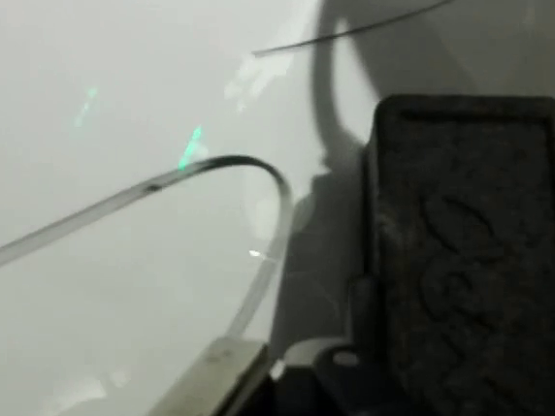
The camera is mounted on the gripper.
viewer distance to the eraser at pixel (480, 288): 15 centimetres
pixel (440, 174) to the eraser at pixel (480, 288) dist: 3 centimetres
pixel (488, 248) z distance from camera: 15 centimetres
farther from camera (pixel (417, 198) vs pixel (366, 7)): pixel (366, 7)
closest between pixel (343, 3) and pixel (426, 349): pixel (426, 349)
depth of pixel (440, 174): 16 centimetres
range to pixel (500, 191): 16 centimetres
